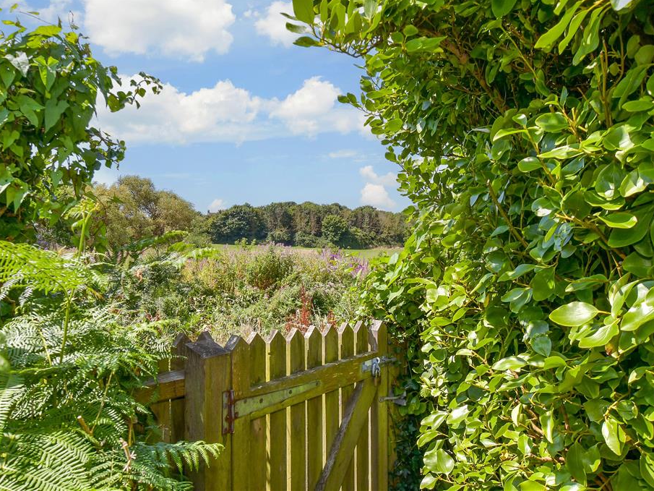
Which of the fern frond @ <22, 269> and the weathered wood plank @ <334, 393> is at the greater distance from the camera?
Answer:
weathered wood plank
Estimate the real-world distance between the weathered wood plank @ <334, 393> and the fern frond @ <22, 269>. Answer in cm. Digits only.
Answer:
179.7
